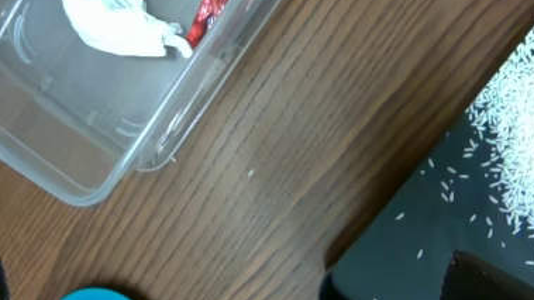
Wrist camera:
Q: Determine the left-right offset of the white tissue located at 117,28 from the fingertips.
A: 72 millimeters to the left.
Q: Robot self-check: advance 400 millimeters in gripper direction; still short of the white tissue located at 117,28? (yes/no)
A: No.
